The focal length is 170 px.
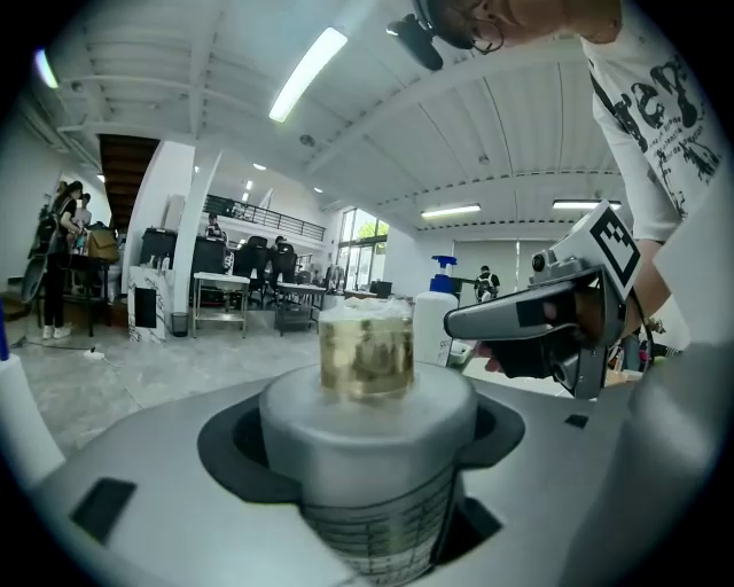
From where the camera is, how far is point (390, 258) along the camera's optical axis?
6903mm

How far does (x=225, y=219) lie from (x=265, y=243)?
6798 millimetres

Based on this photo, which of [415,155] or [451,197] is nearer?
[415,155]

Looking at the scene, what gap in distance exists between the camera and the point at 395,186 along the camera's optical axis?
10.974ft

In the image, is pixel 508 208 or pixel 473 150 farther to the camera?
pixel 508 208

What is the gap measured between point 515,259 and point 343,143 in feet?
16.876

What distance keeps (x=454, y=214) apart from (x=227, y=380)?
18.507 ft

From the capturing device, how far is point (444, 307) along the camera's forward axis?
0.236 metres

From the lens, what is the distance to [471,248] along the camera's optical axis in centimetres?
491.4

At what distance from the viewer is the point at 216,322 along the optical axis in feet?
8.117

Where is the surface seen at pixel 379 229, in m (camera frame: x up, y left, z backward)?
(2.825, -0.569, -7.587)

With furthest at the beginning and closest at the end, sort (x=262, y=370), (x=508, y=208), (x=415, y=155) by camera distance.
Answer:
(x=508, y=208)
(x=415, y=155)
(x=262, y=370)

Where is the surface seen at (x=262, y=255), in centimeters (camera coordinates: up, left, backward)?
(63.0, 178.7, -266.7)

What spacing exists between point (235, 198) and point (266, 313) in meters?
7.843

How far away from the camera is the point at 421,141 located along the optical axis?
1973mm

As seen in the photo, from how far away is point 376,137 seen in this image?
6.628 feet

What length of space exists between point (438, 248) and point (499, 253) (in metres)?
1.945

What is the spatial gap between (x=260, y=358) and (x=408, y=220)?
5414mm

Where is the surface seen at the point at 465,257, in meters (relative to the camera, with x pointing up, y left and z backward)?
(1.111, -3.173, -5.076)

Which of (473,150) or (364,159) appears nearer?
(473,150)

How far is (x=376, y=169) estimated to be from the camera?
2839 millimetres

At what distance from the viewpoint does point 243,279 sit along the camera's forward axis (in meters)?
2.140

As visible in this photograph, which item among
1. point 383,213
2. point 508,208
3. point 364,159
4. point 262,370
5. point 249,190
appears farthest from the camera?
point 249,190
